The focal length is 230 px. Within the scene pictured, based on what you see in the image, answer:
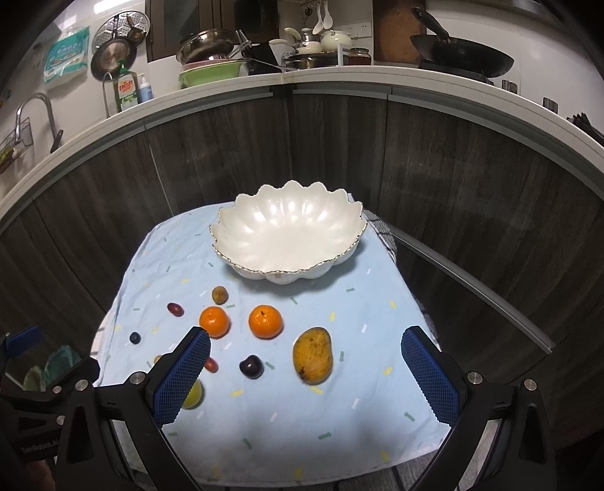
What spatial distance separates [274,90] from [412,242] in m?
0.612

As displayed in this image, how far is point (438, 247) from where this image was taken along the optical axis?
47.3 cm

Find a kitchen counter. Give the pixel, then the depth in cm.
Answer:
(302, 76), 49.8 cm

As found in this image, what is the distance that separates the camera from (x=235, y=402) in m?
0.240

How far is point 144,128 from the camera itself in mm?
423

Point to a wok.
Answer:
(461,53)

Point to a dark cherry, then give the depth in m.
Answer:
[251,366], 0.261 m

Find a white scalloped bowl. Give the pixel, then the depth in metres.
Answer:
[287,234], 0.476 metres

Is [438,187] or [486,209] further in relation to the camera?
[438,187]

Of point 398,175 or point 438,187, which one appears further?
point 398,175

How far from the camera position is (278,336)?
314 millimetres

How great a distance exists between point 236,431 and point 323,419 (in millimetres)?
104

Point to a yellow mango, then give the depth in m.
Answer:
(312, 355), 0.256 m

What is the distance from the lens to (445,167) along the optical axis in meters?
0.367

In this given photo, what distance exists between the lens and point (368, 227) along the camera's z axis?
47.3 centimetres

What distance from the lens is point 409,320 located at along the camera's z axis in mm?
309

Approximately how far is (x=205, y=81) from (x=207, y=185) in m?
0.490

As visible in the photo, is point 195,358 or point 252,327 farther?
point 252,327

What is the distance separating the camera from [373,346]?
0.289m

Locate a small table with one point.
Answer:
(370,277)

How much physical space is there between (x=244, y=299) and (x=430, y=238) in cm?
41.9

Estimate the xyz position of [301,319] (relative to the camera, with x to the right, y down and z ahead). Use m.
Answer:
(-0.007, 0.087, 0.334)

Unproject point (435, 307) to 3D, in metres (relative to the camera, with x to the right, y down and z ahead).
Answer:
(0.351, 0.128, 0.550)
